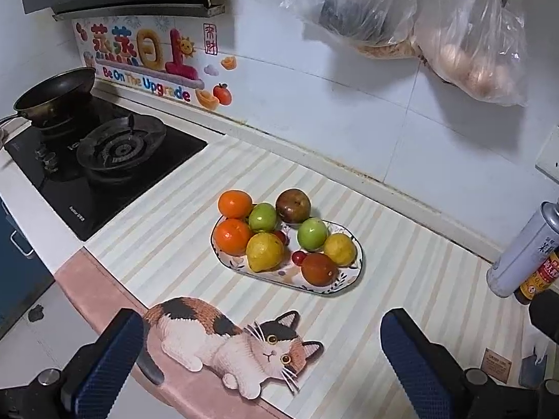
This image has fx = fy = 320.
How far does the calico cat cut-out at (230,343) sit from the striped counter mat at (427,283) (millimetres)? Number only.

373

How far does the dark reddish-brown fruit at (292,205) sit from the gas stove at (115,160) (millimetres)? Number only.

459

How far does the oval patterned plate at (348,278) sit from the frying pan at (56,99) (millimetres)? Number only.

908

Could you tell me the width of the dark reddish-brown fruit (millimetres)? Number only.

62

